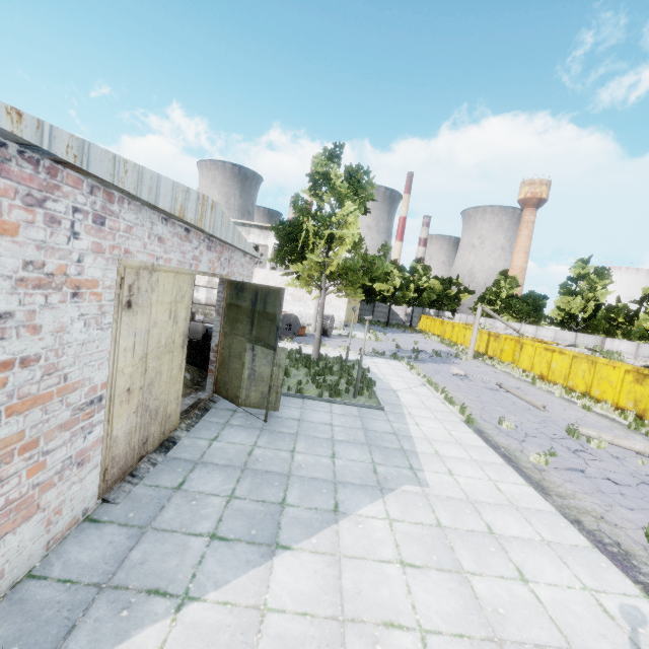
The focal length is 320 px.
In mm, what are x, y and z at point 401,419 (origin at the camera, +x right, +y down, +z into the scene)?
(2700, 3344, 11445)

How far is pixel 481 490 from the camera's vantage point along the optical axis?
24.9 feet

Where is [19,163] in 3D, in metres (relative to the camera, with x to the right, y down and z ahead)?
(-3.03, -1.60, 3.22)

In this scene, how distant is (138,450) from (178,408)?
68.6 inches

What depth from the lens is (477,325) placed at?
94.3ft

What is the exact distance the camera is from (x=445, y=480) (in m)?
7.81

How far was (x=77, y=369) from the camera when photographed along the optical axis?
4434 millimetres

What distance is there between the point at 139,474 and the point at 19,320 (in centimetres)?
405

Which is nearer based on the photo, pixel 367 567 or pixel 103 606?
pixel 103 606

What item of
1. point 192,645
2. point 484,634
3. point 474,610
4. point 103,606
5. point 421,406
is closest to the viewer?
point 192,645

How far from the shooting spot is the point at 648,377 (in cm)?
1599

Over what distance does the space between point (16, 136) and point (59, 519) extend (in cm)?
477

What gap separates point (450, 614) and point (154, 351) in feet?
21.1

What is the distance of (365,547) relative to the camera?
534 cm

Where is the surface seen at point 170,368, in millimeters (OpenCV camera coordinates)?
(-3456, 992, 7301)

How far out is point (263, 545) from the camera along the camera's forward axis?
5.07 meters

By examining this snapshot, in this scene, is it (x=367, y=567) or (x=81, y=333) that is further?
(x=367, y=567)

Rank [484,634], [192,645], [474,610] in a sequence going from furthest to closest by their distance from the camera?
[474,610], [484,634], [192,645]

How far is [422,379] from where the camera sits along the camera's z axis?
57.3 ft

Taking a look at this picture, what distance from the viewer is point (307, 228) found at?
52.1 feet

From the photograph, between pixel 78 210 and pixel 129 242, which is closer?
pixel 78 210

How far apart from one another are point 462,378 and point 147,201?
767 inches

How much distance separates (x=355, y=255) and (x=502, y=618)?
604 inches
